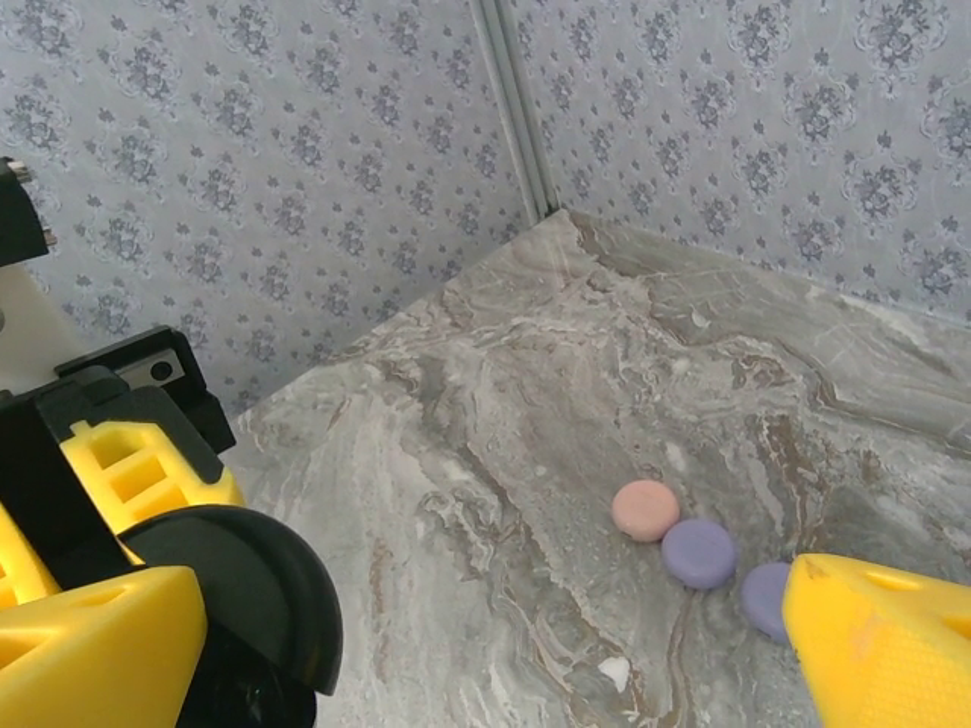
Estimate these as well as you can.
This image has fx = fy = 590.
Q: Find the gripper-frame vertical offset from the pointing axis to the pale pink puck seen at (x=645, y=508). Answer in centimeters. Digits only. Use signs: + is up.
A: -21
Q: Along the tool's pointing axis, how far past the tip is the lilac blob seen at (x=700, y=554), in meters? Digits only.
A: 0.24
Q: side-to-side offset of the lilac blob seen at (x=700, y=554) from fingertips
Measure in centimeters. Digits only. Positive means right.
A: 14
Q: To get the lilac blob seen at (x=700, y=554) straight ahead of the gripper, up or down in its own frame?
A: down
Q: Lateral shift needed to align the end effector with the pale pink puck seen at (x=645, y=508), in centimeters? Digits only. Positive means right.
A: 12
